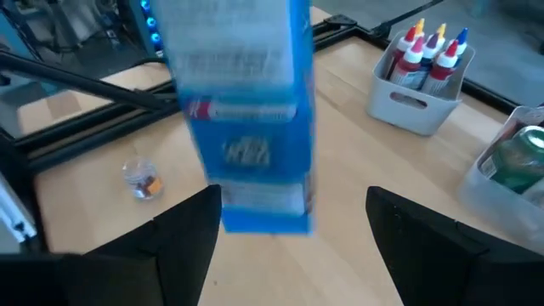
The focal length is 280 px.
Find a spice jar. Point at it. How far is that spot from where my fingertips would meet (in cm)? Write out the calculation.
Where the fingertips would meet: at (297, 198), depth ≈ 10.9 cm
Spice jar: at (142, 178), depth ≈ 36.1 cm
Ahead = object depth - fingertip depth = 36.1 - 10.9 = 25.2 cm
Right of the fingertips ≈ -17.9 cm
Down from the fingertips ≈ 1.8 cm
Straight-line distance = √(ahead² + right² + down²) = √(25.2² + (-17.9)² + 1.8²) = 31.0 cm
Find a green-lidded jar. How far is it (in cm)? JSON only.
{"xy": [512, 167], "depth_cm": 33.0}
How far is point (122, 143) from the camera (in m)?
0.46
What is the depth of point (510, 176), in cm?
33.8
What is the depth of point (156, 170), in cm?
42.1
